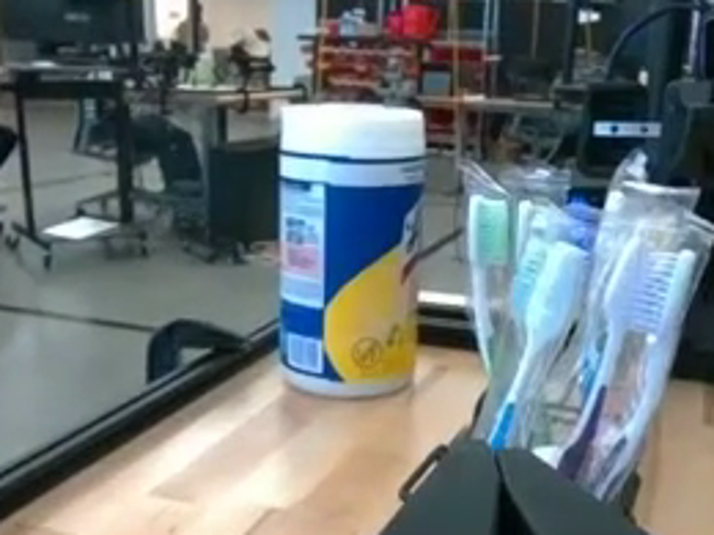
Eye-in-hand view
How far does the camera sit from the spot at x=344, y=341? about 28.6 inches
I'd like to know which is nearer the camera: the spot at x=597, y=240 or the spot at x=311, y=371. the spot at x=597, y=240
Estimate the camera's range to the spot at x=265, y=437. about 26.0 inches
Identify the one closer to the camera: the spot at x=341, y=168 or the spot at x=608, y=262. the spot at x=608, y=262
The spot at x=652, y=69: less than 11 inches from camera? no
